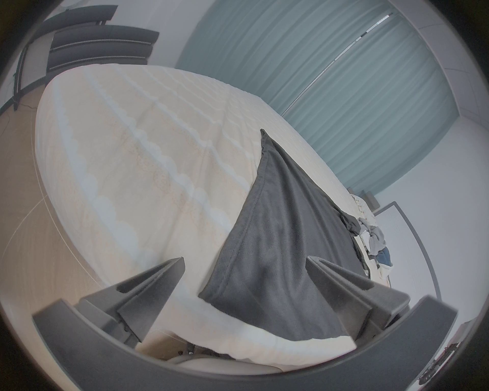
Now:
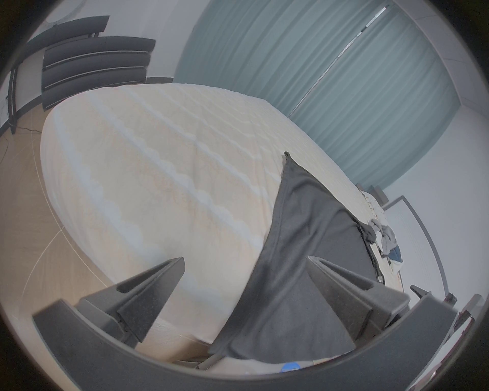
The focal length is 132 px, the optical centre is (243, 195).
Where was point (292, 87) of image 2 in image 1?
[287, 87]
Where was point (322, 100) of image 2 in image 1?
[316, 101]
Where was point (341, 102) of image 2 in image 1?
[335, 104]
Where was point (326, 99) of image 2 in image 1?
[321, 100]
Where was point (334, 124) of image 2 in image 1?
[328, 125]
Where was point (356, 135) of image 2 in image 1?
[349, 137]
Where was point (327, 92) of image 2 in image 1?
[322, 93]
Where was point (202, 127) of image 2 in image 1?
[170, 96]
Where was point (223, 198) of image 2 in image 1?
[161, 139]
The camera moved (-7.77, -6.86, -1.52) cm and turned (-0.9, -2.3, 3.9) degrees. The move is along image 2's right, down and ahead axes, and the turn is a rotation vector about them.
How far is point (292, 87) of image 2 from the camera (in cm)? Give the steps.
In image 1: (287, 87)
Lens distortion: too large to triangulate
Estimated depth: about 111.2 cm
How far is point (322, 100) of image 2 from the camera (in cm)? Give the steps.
In image 1: (316, 101)
Lens distortion: too large to triangulate
Estimated depth: about 108.8 cm
